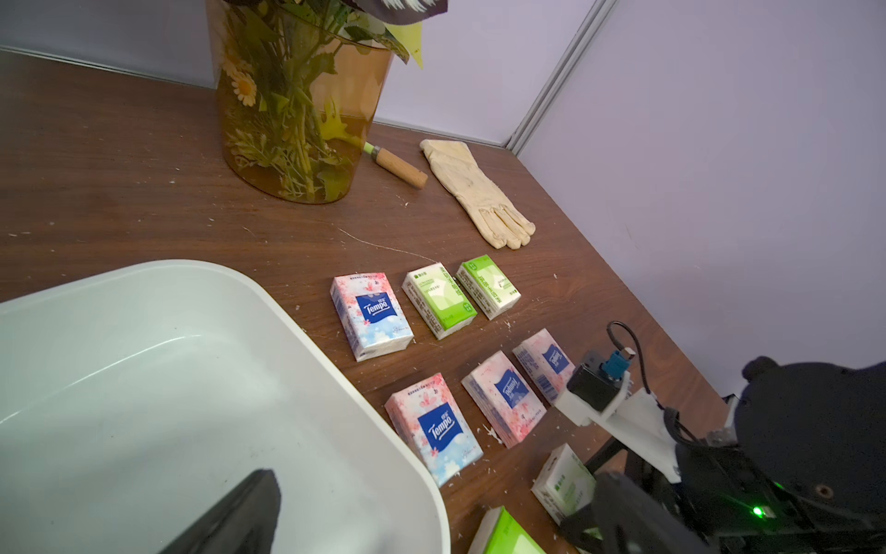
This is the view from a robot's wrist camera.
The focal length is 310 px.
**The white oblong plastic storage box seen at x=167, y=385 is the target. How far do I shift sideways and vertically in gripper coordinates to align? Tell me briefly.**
Move 182 mm left and 51 mm down.

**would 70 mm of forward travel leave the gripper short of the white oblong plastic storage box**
yes

